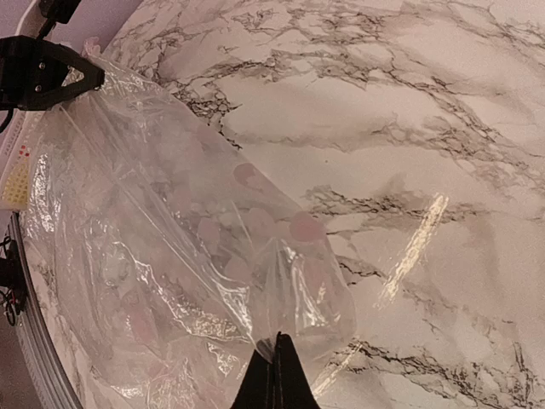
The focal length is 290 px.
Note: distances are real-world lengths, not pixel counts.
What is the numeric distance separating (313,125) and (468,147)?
121 mm

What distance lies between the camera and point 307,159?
0.729 ft

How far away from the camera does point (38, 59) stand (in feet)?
0.610

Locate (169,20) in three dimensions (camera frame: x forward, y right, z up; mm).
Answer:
(420, -164, 311)

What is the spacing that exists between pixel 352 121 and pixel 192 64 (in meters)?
0.230

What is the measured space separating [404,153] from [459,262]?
3.28 inches

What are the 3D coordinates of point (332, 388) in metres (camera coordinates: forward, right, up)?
(0.165, 0.044, -0.123)

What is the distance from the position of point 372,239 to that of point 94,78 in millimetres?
251

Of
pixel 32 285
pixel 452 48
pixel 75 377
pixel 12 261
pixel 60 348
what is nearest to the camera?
pixel 452 48

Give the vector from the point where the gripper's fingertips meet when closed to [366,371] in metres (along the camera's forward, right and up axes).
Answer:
(0.065, 0.063, -0.056)

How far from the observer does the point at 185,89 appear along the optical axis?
1.067 feet

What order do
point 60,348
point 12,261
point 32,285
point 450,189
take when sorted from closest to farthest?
1. point 450,189
2. point 60,348
3. point 32,285
4. point 12,261

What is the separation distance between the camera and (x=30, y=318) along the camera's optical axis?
39.1 centimetres

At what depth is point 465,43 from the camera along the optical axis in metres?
0.182

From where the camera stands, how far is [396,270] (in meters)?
0.170

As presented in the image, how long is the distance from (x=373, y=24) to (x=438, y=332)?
0.855 ft

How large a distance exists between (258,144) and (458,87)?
0.172m

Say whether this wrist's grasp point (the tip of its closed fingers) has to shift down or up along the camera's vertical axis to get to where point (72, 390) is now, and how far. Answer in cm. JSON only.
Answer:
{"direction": "down", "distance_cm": 20.7}

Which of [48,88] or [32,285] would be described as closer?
[48,88]

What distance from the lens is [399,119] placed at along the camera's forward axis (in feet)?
0.642

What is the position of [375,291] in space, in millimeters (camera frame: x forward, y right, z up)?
(173, 70, -57)

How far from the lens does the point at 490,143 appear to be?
0.159m

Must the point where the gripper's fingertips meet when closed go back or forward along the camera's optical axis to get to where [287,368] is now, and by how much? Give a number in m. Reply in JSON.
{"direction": "back", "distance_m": 0.021}

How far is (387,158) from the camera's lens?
0.193 m

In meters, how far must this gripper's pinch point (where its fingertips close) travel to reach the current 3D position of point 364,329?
0.102

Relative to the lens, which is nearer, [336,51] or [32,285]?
[336,51]

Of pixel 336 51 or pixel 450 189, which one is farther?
pixel 336 51
